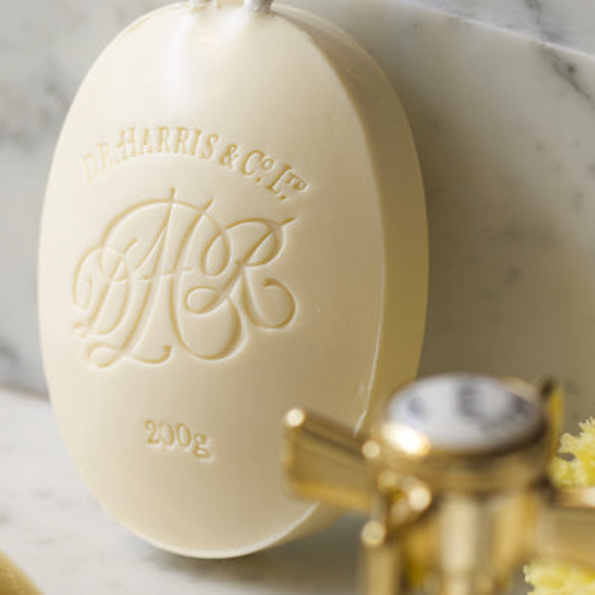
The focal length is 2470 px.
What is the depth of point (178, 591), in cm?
50.6
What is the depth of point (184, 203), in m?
0.482
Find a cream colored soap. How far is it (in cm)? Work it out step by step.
Pixel: (224, 265)
Edge pixels: (177, 550), (266, 12)
Size in pixels = sqrt((266 - 177)^2 + (550 - 12)^2) = 545 px
Physical size ≈ 10.6 cm
Depth = focal length * physical size / size in pixels = 2470 * 10.6 / 545 = 48.0 cm
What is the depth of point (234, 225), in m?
0.479
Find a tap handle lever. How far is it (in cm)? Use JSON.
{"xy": [461, 488], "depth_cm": 36.5}
